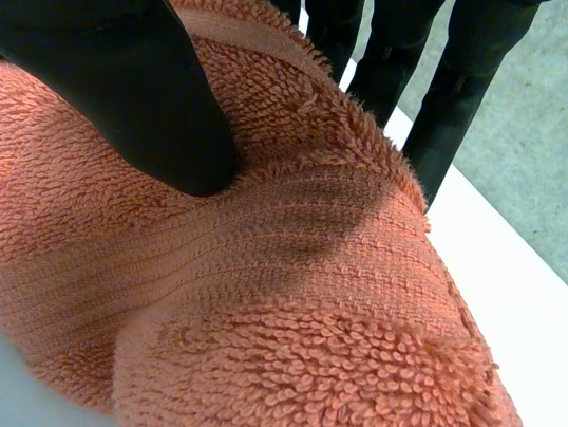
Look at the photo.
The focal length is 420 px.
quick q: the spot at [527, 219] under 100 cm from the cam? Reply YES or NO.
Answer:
YES
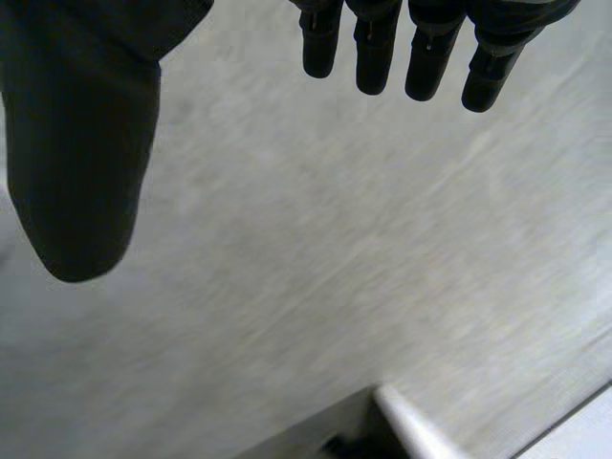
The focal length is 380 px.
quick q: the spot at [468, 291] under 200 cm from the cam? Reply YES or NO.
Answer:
YES
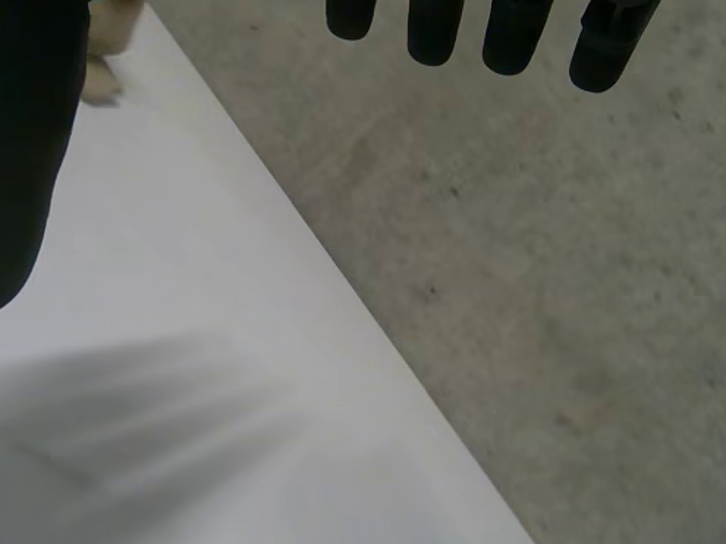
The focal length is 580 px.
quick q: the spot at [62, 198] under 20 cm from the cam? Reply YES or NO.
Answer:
NO
